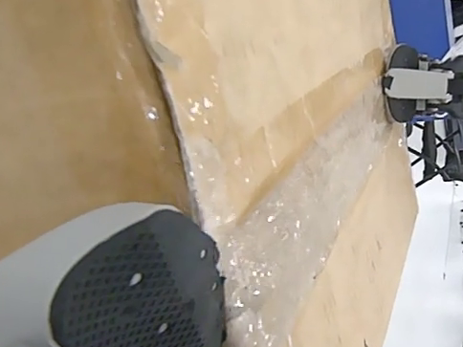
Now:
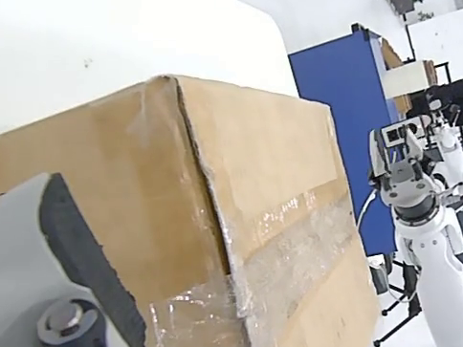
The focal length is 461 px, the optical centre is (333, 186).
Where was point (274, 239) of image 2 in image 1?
[299, 156]
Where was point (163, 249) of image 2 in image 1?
[93, 194]
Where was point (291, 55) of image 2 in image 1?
out of view
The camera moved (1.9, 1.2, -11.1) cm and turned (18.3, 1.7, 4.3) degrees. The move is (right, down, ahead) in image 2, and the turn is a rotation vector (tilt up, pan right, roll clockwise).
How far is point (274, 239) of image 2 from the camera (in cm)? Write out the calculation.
Match in image 1: (299, 156)
Lens distortion: small
Without the rotation = (299, 156) rotated by (-18.3, -1.7, -4.3) degrees = (287, 309)
Parallax in y = 309 - 239 = 70 px
Pixels from centre = 309 - 186 = 123 px
Depth = (focal length * move down - pixels from centre * move ahead) / parallax = (461 * 1.2 - 123 * (-11.1)) / 70 = (553.2 - (-1365.3)) / 70 = 1918.5 / 70 = 27.4 cm
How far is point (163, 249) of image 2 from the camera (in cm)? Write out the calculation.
Match in image 1: (93, 194)
Lens distortion: small
Without the rotation = (93, 194) rotated by (-18.3, -1.7, -4.3) degrees = (66, 370)
Parallax in y = 370 - 249 = 121 px
Pixels from centre = 370 - 186 = 184 px
Depth = (focal length * move down - pixels from centre * move ahead) / parallax = (461 * 1.2 - 184 * (-11.1)) / 121 = (553.2 - (-2042.4)) / 121 = 2595.6 / 121 = 21.5 cm
